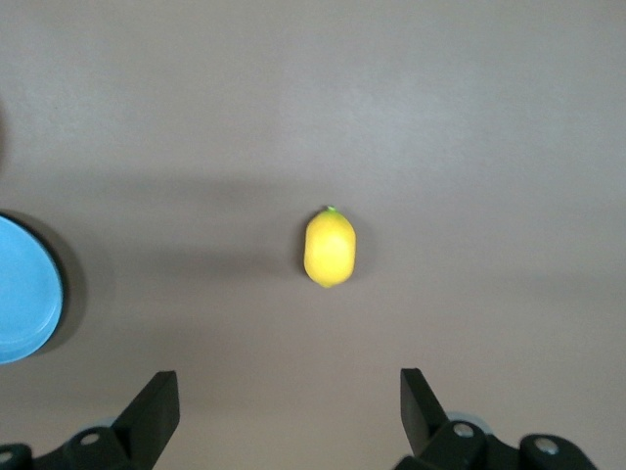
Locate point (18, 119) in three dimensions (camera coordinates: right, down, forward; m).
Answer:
(-0.341, -0.133, 0.429)

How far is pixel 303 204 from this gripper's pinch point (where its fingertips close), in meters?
0.306

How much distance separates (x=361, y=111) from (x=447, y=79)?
0.334 feet

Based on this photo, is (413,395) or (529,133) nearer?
(413,395)

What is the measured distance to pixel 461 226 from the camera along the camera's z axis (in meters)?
0.460

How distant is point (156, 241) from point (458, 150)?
376mm

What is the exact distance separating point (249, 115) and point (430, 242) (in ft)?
0.861

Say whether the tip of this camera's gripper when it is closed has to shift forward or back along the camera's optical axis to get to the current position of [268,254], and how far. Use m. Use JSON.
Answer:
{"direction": "forward", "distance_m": 0.303}

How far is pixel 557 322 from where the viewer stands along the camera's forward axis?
0.488 m

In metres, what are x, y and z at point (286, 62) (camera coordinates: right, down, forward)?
(-0.033, -0.193, 0.417)

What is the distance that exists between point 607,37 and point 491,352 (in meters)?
0.390

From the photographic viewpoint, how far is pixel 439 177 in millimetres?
446

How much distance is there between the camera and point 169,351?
495 mm

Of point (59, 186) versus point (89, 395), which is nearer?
point (59, 186)

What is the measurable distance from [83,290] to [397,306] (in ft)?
1.310

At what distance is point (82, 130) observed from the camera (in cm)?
43.3

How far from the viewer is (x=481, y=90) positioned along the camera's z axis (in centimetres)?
42.5

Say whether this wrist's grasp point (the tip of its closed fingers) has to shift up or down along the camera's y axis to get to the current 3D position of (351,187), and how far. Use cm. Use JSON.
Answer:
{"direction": "up", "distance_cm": 11.8}

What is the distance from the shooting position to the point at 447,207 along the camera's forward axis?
454mm

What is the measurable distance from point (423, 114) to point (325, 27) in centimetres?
14.4

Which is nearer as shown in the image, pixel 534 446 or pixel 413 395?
pixel 534 446

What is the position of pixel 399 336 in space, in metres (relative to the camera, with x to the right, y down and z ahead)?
(0.109, 0.130, 0.492)

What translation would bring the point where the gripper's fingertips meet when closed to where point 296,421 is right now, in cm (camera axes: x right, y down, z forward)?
(-1.5, 19.5, 35.6)

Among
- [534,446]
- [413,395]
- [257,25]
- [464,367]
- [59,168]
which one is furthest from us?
[464,367]

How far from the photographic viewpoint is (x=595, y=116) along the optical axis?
43.1cm

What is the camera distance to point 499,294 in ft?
1.573

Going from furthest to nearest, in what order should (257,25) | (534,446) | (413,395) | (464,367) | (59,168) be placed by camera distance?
(464,367), (59,168), (257,25), (413,395), (534,446)
